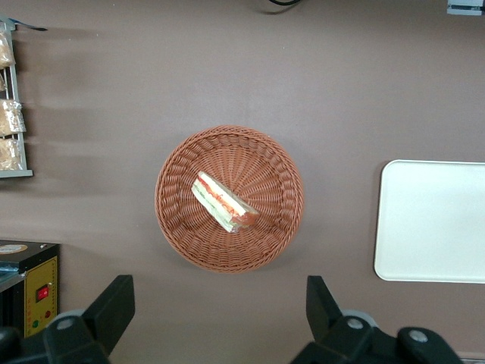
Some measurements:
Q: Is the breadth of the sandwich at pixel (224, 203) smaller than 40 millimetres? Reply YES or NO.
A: NO.
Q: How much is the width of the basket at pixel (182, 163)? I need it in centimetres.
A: 29.4 centimetres wide.
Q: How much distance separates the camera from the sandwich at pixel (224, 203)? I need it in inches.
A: It's roughly 20.8 inches from the lens.
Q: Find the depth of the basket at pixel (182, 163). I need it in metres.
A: About 0.598 metres.
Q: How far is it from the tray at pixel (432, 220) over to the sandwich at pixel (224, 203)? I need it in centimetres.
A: Approximately 46.2 centimetres.
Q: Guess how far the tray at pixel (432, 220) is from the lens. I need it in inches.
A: Roughly 25.1 inches from the viewpoint.
